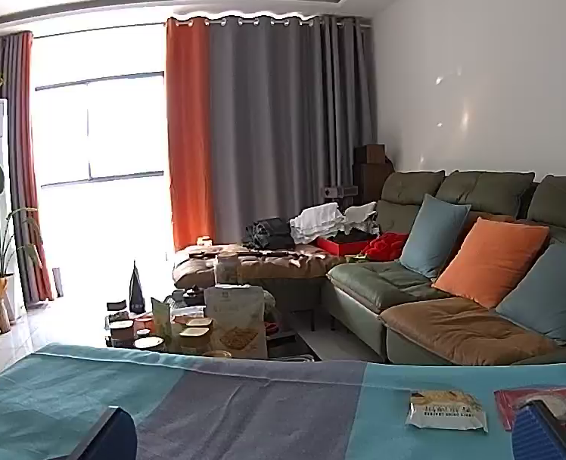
The photo places the white snack packet at <448, 411> at a depth of 0.3 metres.
Seen from the camera, pixel <185, 120> lies further off than pixel <490, 204> by about 1.5 metres.
From the look of it, pixel <182, 147> is 3.5 metres from the camera.
When pixel <208, 374> and pixel <8, 354> are compared by distance to the camera, the closer is pixel <208, 374>.
Taking depth into account, pixel <116, 13> and pixel <58, 309> are 2.3 metres apart.
